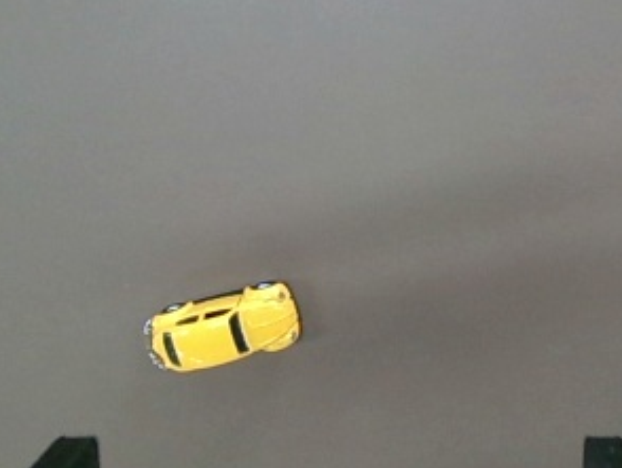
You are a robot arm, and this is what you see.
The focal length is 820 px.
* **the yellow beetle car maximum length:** 107 millimeters
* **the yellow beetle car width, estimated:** 46 millimeters
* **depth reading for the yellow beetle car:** 570 millimeters
